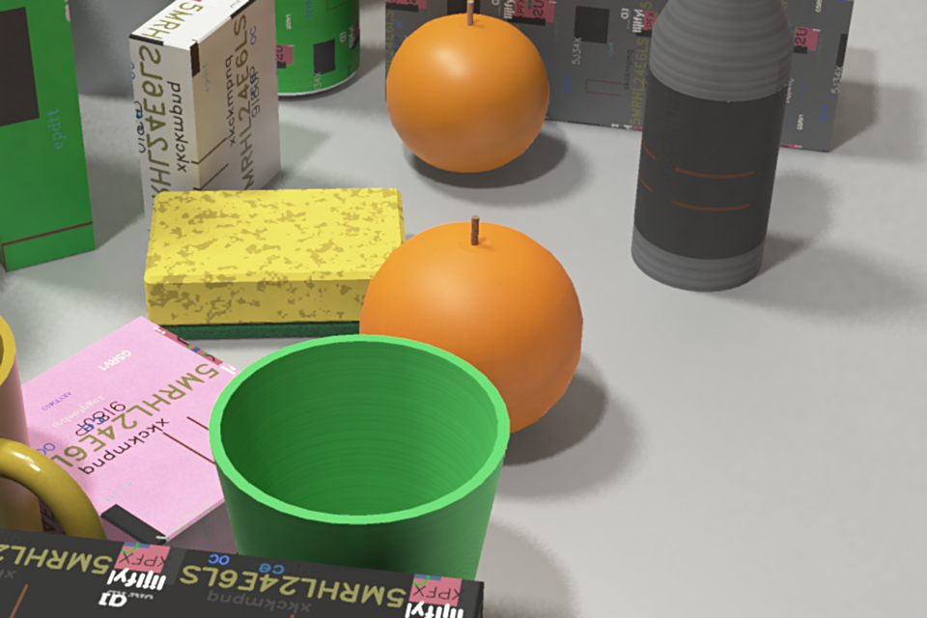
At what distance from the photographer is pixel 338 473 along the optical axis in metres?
0.51

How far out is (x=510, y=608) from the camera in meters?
0.52

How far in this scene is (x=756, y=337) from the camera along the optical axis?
25.27 inches

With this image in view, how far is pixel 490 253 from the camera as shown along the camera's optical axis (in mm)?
559

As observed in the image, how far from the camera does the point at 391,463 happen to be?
508 millimetres

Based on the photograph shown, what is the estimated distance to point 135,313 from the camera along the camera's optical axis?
2.113 feet

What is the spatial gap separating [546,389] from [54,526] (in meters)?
0.16

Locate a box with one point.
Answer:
(207, 98)

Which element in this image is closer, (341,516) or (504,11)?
(341,516)

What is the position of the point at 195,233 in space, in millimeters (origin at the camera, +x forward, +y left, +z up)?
(639, 98, 28)

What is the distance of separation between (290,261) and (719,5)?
176 millimetres

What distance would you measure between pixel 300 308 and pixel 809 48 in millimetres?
252

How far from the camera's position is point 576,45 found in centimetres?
74.9

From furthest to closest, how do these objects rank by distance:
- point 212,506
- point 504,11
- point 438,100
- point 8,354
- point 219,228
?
point 504,11
point 438,100
point 219,228
point 212,506
point 8,354

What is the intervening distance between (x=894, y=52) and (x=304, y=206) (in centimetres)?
33.2

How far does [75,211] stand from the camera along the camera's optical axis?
664mm

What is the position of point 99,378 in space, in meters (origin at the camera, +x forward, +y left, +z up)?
(0.560, 0.116, -0.022)

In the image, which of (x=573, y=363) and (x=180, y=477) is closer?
(x=180, y=477)
